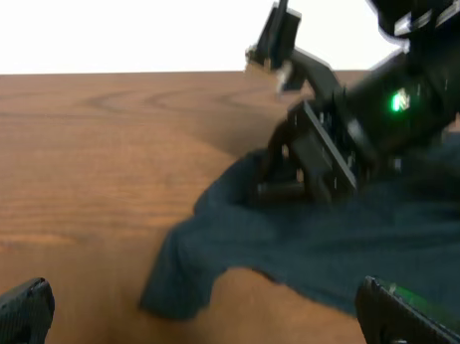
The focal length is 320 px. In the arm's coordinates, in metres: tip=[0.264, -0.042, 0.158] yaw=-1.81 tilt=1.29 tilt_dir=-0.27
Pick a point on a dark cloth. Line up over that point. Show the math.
Dark cloth: at (424, 233)
Where the gripper would land: below the picture
Gap right in the picture ~ 0.253 m
Gap up in the picture ~ 0.172 m
Picture right, in the arm's axes = (cos(yaw), sin(yaw)) = (cos(-1.81), sin(-1.81)) = (-0.237, -0.972)
Picture up, in the arm's axes = (-sin(yaw), cos(yaw)) = (0.972, -0.237)
Move = gap right * picture right + gap up * picture up = 0.253 * (-0.237, -0.972) + 0.172 * (0.972, -0.237) = (0.107, -0.287) m
Goal = tip + move = (0.264, -0.042) + (0.107, -0.287) = (0.371, -0.329) m
Distance to move = sqrt(0.107**2 + (-0.287)**2) = 0.306 m
Already lined up (within 0.02 m)? 0.306 >= 0.02, so no
